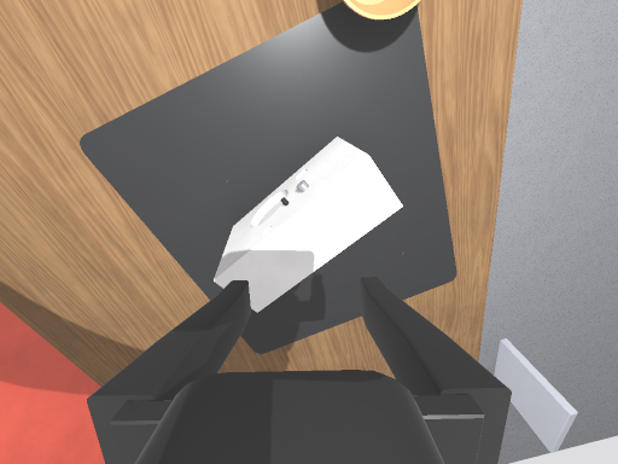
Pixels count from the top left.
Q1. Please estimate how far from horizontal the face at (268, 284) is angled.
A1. 0 deg

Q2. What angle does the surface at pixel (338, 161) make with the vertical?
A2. 0 deg

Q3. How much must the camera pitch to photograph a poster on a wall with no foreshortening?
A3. 62 deg

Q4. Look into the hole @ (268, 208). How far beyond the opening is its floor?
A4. 0.9 cm

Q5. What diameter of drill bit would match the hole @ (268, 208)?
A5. 5.1 cm

